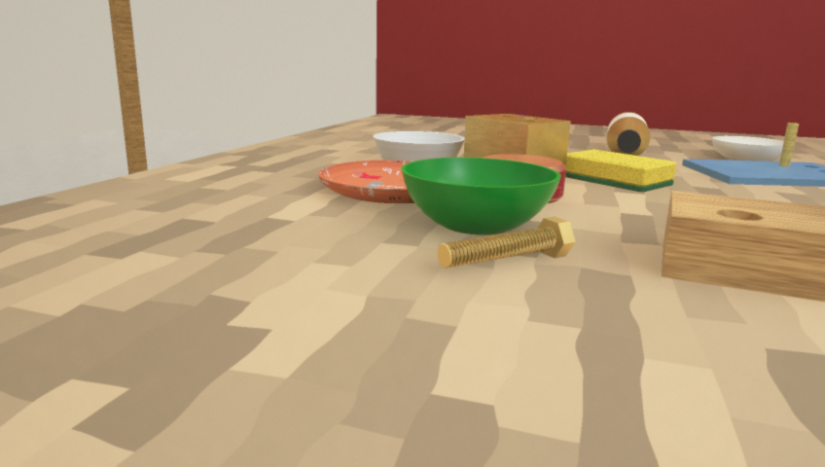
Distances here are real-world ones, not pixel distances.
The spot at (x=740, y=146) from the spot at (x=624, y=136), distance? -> Approx. 169 millimeters.
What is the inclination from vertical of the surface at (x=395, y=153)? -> Approx. 24°.
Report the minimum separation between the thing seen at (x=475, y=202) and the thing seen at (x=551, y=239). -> Approx. 18 millimeters.
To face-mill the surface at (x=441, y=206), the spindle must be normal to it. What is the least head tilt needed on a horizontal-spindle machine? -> Approx. 30°.
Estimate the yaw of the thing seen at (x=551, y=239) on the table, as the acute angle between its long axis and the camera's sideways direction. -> Approx. 30°.
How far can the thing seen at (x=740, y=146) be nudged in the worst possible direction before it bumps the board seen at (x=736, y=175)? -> Approx. 18 millimeters.
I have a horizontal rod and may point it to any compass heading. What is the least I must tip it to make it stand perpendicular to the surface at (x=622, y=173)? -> Approx. 0°.
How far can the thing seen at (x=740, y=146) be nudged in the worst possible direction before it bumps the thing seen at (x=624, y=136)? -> Approx. 89 millimeters.
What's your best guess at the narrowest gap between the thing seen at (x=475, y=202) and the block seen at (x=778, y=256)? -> Approx. 78 millimeters.
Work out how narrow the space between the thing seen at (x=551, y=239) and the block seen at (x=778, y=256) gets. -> Approx. 56 millimeters.
